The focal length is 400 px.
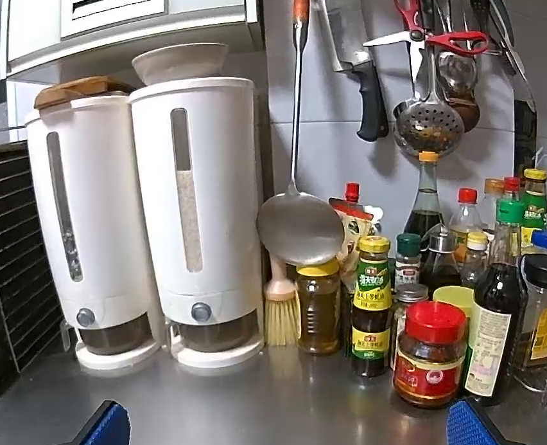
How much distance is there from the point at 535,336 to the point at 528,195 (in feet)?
0.775

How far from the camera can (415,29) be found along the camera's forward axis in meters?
0.538

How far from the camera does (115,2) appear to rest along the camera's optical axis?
20.12 inches

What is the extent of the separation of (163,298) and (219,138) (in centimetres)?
23.3

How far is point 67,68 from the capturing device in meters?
0.605

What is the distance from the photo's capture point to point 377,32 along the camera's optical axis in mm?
587

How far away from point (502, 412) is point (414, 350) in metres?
0.147

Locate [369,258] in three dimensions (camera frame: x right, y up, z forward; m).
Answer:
(0.115, -0.041, 0.463)

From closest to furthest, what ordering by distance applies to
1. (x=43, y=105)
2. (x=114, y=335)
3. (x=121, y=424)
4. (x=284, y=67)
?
(x=121, y=424)
(x=43, y=105)
(x=114, y=335)
(x=284, y=67)

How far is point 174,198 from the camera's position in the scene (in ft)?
1.570

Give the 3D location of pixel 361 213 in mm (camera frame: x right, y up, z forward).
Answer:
(117, 14, 520)

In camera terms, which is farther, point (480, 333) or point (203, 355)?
point (203, 355)

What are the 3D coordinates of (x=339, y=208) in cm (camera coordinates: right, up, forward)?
(9.1, 2.0, 54.5)

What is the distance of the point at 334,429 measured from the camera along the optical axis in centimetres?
39.3

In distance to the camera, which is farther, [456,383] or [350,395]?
[350,395]

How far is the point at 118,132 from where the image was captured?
50.0 centimetres

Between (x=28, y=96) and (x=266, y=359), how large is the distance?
0.760 metres

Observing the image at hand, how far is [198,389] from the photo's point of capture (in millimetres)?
485

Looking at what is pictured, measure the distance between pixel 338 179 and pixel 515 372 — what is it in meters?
0.405

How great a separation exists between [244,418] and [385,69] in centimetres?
55.8

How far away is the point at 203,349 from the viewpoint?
0.551m

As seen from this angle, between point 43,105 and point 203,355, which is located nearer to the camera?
point 43,105

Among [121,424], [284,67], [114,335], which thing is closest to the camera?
[121,424]
